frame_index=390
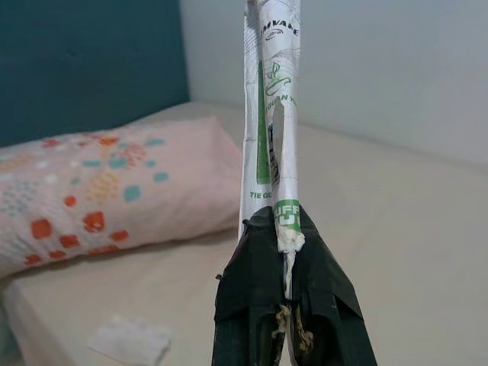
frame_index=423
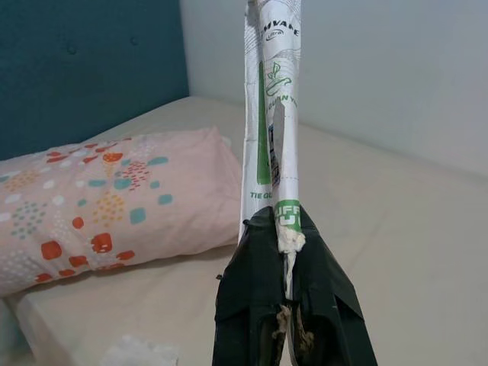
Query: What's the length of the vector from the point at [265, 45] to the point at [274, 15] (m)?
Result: 0.013 metres
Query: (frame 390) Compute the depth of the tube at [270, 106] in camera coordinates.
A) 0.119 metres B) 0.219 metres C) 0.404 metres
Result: A)
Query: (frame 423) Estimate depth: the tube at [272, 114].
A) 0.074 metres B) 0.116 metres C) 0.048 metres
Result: B)
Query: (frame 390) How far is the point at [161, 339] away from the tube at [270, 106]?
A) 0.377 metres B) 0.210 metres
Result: A)
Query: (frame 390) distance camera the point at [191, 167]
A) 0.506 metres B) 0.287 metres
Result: A)
